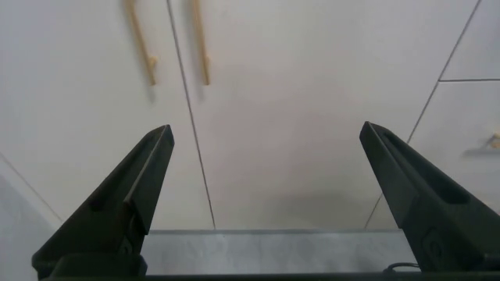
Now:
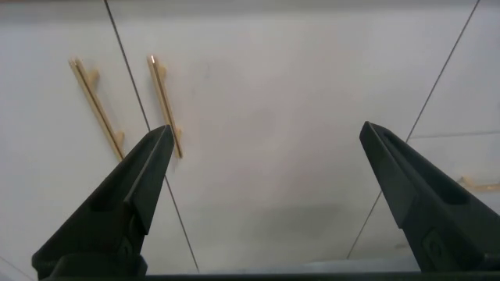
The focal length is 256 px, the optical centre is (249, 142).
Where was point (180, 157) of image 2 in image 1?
[207, 89]
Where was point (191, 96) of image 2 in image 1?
[222, 19]
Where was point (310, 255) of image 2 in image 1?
[328, 224]
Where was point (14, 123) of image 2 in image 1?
[60, 44]
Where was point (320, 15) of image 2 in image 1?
out of view
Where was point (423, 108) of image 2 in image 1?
[453, 45]
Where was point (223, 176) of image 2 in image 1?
[247, 116]
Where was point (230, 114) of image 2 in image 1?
[258, 42]
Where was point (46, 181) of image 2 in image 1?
[82, 112]
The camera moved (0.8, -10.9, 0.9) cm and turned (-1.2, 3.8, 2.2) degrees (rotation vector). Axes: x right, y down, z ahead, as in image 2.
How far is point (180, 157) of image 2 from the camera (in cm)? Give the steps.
Match in image 1: (207, 89)
Lens distortion: small
Corrected for the turn = (207, 89) rotated by (1.2, -3.8, -2.2) degrees = (187, 85)
Shift in y = 85 - 157 = -72 px
Pixels from centre = 85 - 142 = -57 px
Depth = (focal length * move down - pixels from centre * move ahead) / shift = (256 * (-10.9) - (-57) * 0.9) / (-72) = (-2790.4 - (-51.3)) / (-72) = -2739.1 / (-72) = 38.0 cm
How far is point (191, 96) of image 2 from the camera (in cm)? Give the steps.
Match in image 1: (222, 19)
Lens distortion: small
Corrected for the turn = (222, 19) rotated by (1.2, -3.8, -2.2) degrees = (199, 13)
Shift in y = 13 - 96 = -83 px
Pixels from centre = 13 - 142 = -129 px
Depth = (focal length * move down - pixels from centre * move ahead) / shift = (256 * (-10.9) - (-129) * 0.9) / (-83) = (-2790.4 - (-116.1)) / (-83) = -2674.3 / (-83) = 32.2 cm
